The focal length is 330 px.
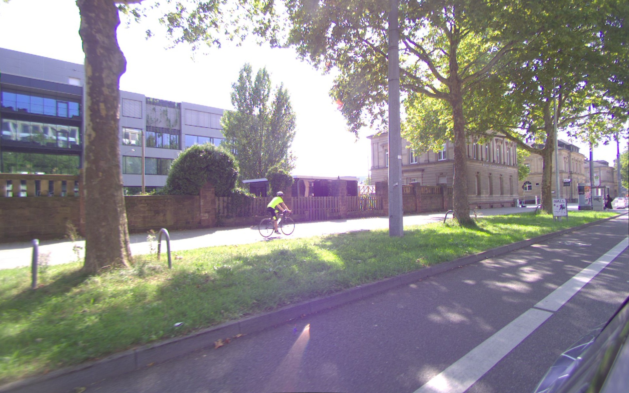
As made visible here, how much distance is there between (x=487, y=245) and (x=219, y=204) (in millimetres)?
11952

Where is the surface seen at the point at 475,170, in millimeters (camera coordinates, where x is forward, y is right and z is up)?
(35397, 17963, 2299)

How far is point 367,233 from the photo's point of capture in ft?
40.1

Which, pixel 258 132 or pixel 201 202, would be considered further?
pixel 258 132

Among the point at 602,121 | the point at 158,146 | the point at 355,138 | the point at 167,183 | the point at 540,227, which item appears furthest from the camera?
the point at 158,146

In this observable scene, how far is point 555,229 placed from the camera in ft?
39.8

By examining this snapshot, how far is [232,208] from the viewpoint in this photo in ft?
54.0

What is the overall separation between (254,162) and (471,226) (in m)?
21.1

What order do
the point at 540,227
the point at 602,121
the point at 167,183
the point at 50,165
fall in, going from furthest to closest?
the point at 50,165
the point at 602,121
the point at 167,183
the point at 540,227

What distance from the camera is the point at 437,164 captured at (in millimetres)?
37701

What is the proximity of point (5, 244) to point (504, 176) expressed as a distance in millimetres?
45884

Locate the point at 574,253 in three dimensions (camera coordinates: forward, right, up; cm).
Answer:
(789, 640, -143)

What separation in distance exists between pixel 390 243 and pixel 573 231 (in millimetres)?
9140

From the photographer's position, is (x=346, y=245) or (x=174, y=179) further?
(x=174, y=179)

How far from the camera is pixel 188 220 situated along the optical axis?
49.6 feet

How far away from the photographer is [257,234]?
483 inches

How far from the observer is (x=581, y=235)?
11377mm

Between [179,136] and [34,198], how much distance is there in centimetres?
3967

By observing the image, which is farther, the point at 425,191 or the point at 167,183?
the point at 425,191

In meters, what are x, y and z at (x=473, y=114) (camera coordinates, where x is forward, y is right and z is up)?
(26.78, 13.45, 6.24)

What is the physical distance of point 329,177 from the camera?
2266 centimetres

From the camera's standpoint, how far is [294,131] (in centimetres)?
3314

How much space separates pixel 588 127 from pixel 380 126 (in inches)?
775
